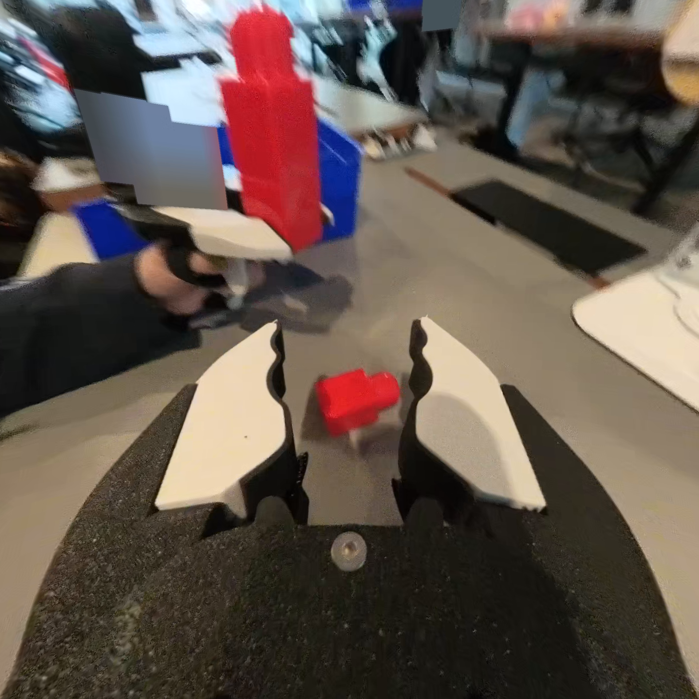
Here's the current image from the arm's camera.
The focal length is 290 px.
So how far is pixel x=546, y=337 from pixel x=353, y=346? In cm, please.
Looks like 17.6cm.

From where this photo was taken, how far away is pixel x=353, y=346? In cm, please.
The camera is 27.1cm from pixel x=353, y=346.

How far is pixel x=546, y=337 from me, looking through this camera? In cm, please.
Somewhere near 26.7cm.

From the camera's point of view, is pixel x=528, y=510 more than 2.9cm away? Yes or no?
Yes.

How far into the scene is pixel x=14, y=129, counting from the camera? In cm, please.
Depth: 94.7cm.

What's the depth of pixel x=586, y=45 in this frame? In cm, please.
It's about 126.8cm away.

